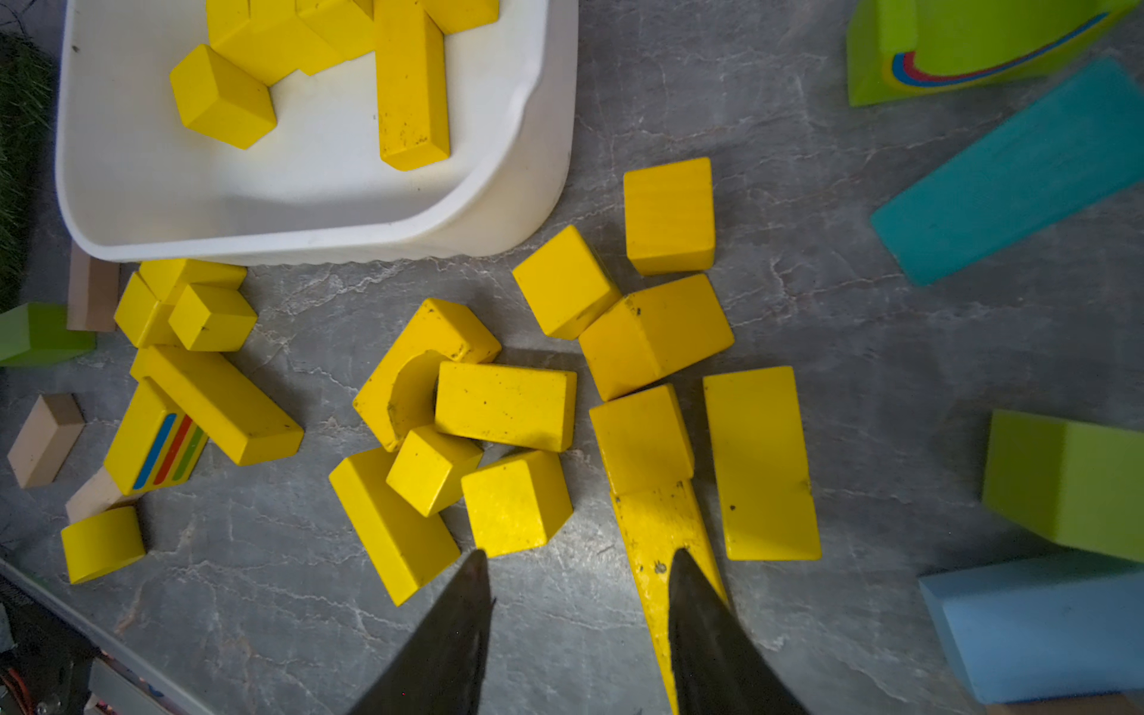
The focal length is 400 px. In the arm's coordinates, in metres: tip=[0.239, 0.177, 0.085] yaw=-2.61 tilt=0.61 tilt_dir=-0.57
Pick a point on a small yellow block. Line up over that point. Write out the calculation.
Small yellow block: at (518, 502)
Spot straight below the gripper: (624, 503)
Gap right in the picture ≈ -0.037 m
Gap up in the picture ≈ 0.001 m
Picture right, in the arm's axes = (cos(yaw), sin(yaw)) = (cos(-2.61), sin(-2.61)) = (-0.862, -0.507)
Picture up, in the arm's axes = (-sin(yaw), cos(yaw)) = (0.507, -0.862)
Move = gap right × picture right + gap up × picture up = -0.037 × (-0.862, -0.507) + 0.001 × (0.507, -0.862) = (0.032, 0.018) m
Goal = tip + move = (0.239, 0.177) + (0.032, 0.018) = (0.271, 0.195) m
Distance to move = √(0.032² + 0.018²) = 0.037 m
Lined up already (within 0.02 m)? 0.037 ≥ 0.02, so no
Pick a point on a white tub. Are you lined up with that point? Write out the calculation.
White tub: at (161, 192)
Spot straight below the gripper: (624, 503)
Gap right in the picture ≈ -0.241 m
Gap up in the picture ≈ 0.134 m
Picture right, in the arm's axes = (cos(yaw), sin(yaw)) = (cos(-2.61), sin(-2.61)) = (-0.862, -0.507)
Picture up, in the arm's axes = (-sin(yaw), cos(yaw)) = (0.507, -0.862)
Move = gap right × picture right + gap up × picture up = -0.241 × (-0.862, -0.507) + 0.134 × (0.507, -0.862) = (0.276, 0.007) m
Goal = tip + move = (0.239, 0.177) + (0.276, 0.007) = (0.515, 0.184) m
Distance to move = √(0.276² + 0.007²) = 0.276 m
Lined up (within 0.02 m)? 0.276 ≥ 0.02, so no
